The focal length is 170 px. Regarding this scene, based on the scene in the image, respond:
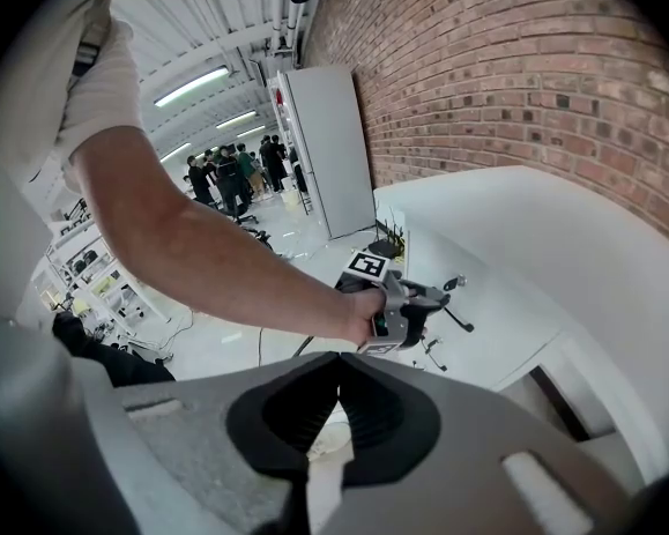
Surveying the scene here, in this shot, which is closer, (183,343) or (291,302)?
(291,302)

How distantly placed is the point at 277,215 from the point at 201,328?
222.8cm

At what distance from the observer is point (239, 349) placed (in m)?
1.020

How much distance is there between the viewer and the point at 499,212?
193mm

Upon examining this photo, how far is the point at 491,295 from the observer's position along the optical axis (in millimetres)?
180

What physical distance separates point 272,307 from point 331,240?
1619 mm

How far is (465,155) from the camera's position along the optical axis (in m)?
0.592

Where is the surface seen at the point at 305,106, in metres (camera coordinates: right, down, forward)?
(-0.231, -1.231, 1.053)

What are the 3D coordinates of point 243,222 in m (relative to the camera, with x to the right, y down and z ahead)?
(-1.702, -0.834, 3.008)

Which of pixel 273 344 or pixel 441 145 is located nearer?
pixel 441 145

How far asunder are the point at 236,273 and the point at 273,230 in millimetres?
2453

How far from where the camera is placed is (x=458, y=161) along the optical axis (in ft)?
2.109

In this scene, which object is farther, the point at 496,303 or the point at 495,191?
the point at 495,191

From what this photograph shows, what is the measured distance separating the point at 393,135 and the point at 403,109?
0.222 metres

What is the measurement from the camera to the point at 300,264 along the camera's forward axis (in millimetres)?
1574

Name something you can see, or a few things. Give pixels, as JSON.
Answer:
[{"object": "brick wall", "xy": [523, 75]}]

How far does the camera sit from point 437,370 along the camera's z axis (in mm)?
397

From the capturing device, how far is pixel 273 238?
85.92 inches
